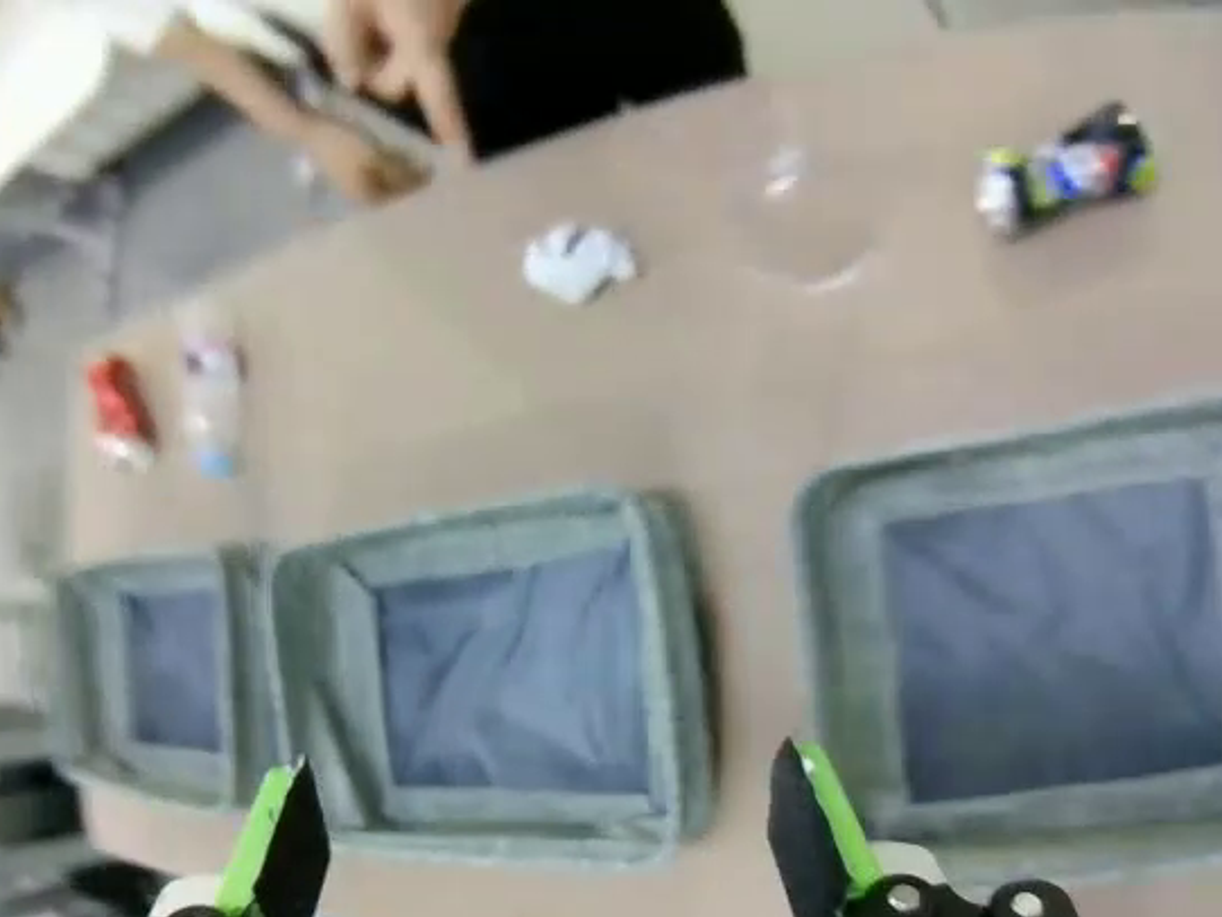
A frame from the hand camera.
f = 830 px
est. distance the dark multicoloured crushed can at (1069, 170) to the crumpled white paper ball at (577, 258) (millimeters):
315
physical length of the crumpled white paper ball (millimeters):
76
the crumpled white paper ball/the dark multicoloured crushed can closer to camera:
dark multicoloured crushed can
